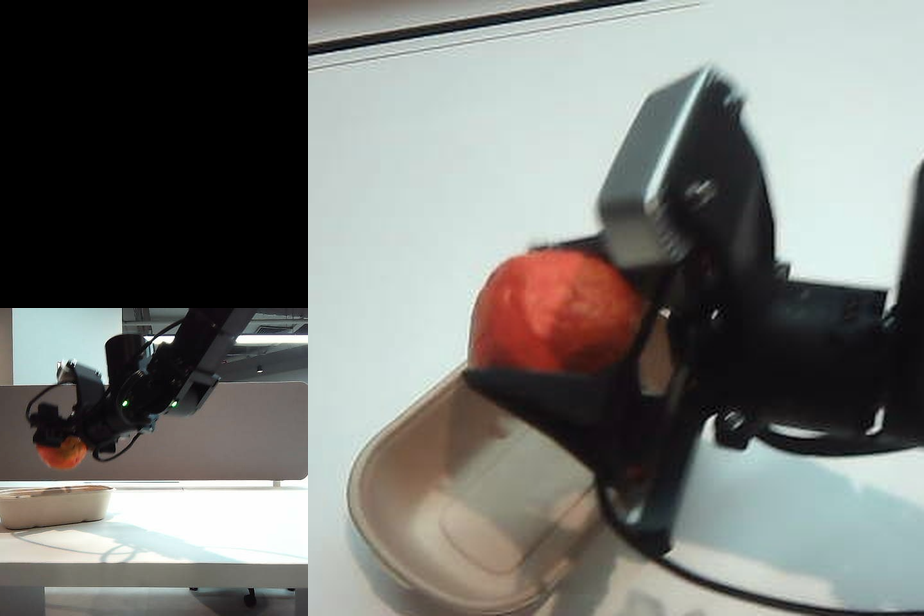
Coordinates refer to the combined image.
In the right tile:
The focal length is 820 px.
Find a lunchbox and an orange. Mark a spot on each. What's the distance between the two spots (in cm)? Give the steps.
Lunchbox: pixel (444, 535), depth ≈ 41.7 cm
Orange: pixel (553, 312), depth ≈ 31.6 cm
Offset in the image plane ≈ 12.8 cm
Depth offset = 41.7 - 31.6 = 10.1 cm
Total distance = sqrt(offset in the image plane^2 + depth offset^2) = sqrt(12.8^2 + 10.1^2) = 16.3 cm
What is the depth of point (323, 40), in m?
0.619
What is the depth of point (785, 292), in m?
0.297
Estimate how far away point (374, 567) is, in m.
0.411
